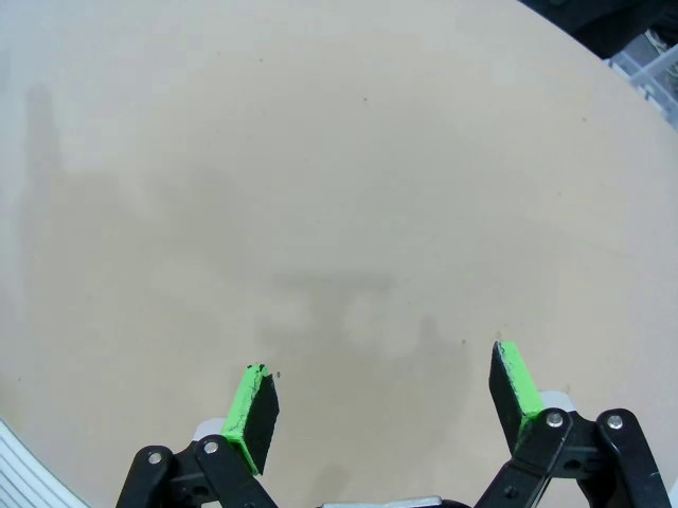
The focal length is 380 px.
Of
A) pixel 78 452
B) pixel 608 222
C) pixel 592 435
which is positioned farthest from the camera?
pixel 608 222

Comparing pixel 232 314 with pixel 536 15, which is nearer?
pixel 232 314

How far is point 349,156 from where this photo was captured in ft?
0.89

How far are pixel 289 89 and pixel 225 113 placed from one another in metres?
0.05

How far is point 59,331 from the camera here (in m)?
0.24

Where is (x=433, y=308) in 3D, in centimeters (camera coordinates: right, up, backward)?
(6.4, -3.2, -25.8)

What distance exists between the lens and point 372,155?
0.889 ft

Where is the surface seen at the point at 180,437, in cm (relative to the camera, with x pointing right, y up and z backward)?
(-11.1, -12.2, -23.5)

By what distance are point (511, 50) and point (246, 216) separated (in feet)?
0.92

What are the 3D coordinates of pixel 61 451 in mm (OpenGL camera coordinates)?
(-222, -151, -224)

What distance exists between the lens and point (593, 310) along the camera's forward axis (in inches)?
10.46

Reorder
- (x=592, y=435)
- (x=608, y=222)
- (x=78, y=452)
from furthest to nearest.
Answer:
(x=608, y=222)
(x=78, y=452)
(x=592, y=435)

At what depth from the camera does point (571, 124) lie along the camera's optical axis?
0.948ft

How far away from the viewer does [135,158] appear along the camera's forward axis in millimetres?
259

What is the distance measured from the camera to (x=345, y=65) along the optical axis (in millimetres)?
281

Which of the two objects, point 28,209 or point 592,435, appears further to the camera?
point 28,209

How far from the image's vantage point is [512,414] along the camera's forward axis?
0.322 feet

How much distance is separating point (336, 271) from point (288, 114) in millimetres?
121

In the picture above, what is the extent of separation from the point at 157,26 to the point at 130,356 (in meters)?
0.28

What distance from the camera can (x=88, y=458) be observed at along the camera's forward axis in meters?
0.23

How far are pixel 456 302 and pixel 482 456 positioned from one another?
0.387 feet

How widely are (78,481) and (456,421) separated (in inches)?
11.73
